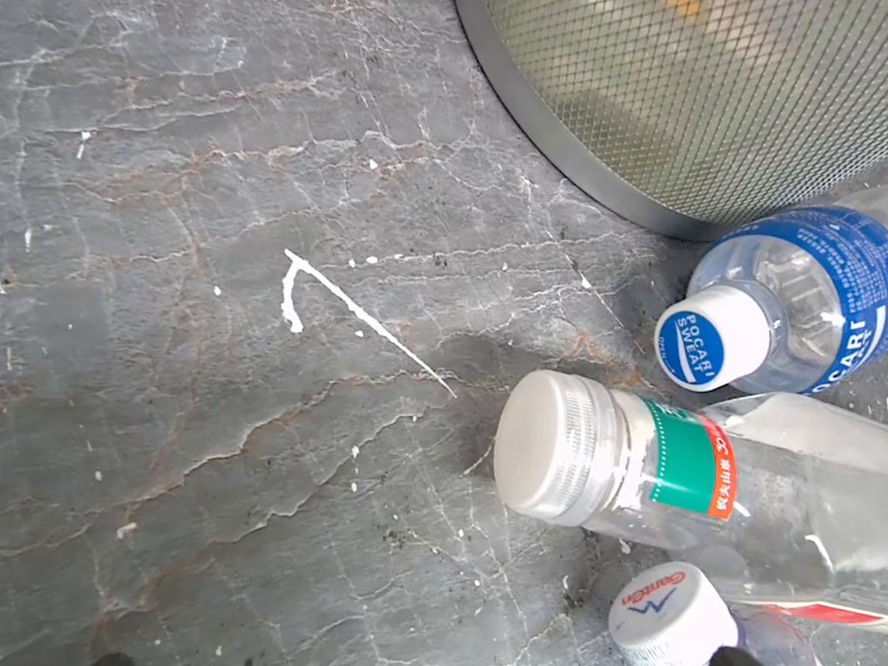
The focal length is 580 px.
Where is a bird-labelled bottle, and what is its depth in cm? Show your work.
Pixel: (835, 520)
Edge pixels: (778, 609), (821, 402)
Size in the image = √((821 - 778)² + (609 - 402)²) = 211 px
Actual size ≈ 6.0 cm
Depth = focal length · actual size / size in the image = 580 · 6.0 / 211 = 16.5 cm
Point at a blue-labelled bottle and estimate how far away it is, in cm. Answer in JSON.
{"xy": [812, 287], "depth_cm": 19.4}
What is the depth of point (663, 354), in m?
0.206
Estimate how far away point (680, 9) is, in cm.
17.9
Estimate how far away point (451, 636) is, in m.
0.171
